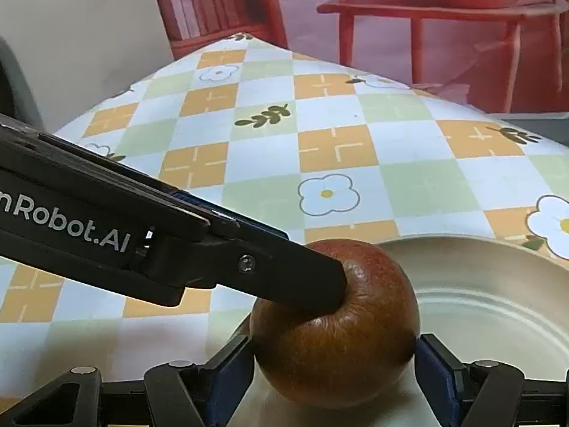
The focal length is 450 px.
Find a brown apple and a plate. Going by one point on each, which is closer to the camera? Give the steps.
Brown apple: pixel (343, 358), depth ≈ 12.8 cm
Plate: pixel (492, 299), depth ≈ 20.4 cm
Depths: 12.8 < 20.4
Answer: brown apple
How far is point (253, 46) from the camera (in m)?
0.498
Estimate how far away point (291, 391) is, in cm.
13.4
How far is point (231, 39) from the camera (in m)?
0.528
